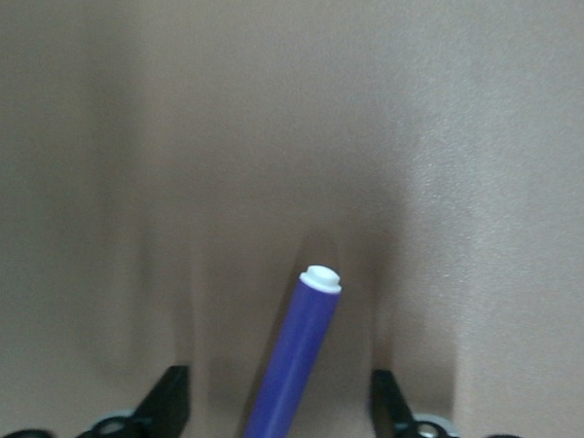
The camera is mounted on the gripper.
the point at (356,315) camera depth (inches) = 5
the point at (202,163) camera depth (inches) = 6
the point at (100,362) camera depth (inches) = 6
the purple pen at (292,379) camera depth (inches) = 5
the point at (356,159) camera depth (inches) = 5
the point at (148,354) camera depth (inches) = 6
